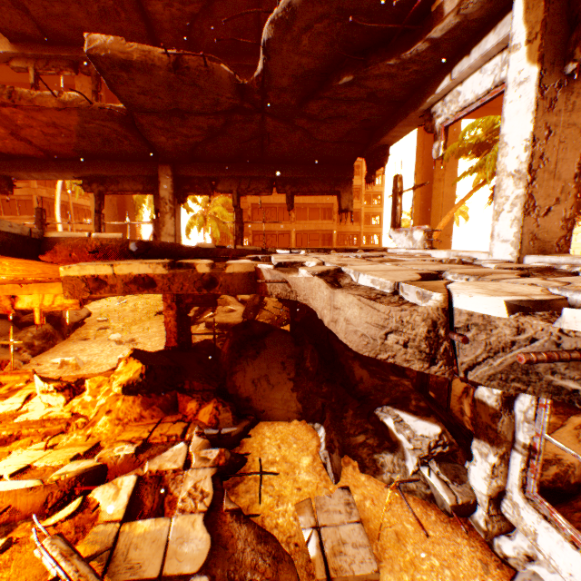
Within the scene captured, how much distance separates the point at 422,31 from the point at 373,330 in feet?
14.2

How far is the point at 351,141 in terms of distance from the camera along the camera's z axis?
6.71 metres

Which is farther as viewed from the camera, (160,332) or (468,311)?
(160,332)

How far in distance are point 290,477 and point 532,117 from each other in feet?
16.7

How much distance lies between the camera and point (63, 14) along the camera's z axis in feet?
21.4

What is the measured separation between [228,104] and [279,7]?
1.90 m

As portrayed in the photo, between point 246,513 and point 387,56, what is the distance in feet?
21.0

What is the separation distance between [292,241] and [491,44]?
30.7 metres

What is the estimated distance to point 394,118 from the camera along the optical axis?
5656mm

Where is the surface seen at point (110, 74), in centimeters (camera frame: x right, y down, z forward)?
(-276, -330, 445)

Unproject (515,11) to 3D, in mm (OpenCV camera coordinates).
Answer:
(2248, -2793, 2906)

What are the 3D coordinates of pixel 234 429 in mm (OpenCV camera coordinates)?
(-920, 2295, 4785)

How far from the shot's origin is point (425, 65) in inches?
162

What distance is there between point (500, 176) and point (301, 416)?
15.3ft

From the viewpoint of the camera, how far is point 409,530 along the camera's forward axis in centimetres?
358

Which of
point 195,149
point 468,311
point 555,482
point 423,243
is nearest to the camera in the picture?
point 468,311

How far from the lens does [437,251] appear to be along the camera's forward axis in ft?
14.5

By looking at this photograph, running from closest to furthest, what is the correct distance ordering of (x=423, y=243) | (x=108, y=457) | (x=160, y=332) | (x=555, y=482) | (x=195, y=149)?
1. (x=555, y=482)
2. (x=108, y=457)
3. (x=423, y=243)
4. (x=195, y=149)
5. (x=160, y=332)

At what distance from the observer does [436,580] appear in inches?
123

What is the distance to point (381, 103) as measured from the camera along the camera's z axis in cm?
519

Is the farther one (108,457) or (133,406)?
(133,406)

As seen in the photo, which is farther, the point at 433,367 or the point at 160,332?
the point at 160,332

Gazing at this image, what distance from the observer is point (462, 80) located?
13.0 feet
